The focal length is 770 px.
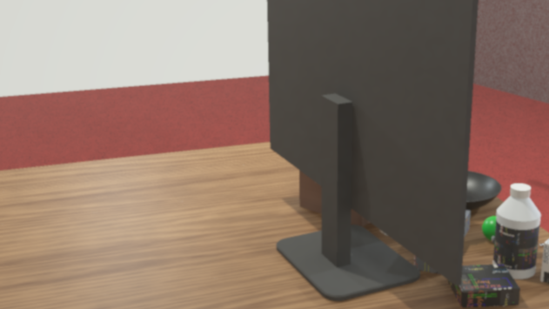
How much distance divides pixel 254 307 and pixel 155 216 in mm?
391

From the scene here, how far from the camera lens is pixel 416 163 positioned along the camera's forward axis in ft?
3.343

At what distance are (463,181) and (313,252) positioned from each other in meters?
0.413

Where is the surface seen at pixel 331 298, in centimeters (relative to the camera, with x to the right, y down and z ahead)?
(8.4, 21.4, 115.6)

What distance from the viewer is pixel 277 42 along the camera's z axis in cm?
138.9

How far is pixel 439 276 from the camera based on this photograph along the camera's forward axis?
1.219 metres

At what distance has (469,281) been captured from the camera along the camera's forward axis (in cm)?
114.1

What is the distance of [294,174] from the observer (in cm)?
166.0

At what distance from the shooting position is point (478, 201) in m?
1.404

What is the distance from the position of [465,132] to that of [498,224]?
1.130 feet

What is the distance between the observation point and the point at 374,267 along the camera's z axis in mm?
1231

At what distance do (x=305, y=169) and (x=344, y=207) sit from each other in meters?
0.169

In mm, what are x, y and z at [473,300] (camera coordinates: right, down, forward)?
(291, 213, 1124)

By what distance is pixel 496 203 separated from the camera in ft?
4.882

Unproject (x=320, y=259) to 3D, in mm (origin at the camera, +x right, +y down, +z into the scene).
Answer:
(75, 171, 1262)

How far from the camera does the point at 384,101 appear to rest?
1072 millimetres
